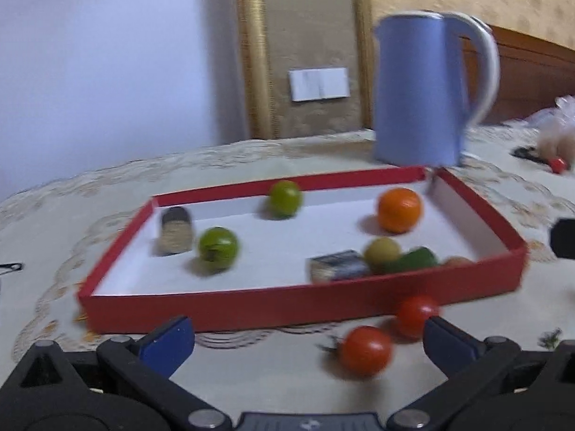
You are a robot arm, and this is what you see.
Question: Dragging both straight at the camera, does the blue kettle located at x=425, y=111 reach it before the small orange round fruit located at x=399, y=206?
Answer: No.

Question: If you swept your eyes down from the top edge of the picture, which of the blue kettle located at x=425, y=111 or the small orange round fruit located at x=399, y=206 would you come to first?
Answer: The blue kettle.

Question: If they were matching objects, which would take up more pixels in this wrist-camera shot, the small orange round fruit located at x=399, y=206 or the blue kettle located at x=425, y=111?
Answer: The small orange round fruit.

Question: A vertical line starts at the photo's centre and slides sideways. To reach a side edge without ever crossing the small orange round fruit located at x=399, y=206, which way should it slide, right or left?
Answer: Left.

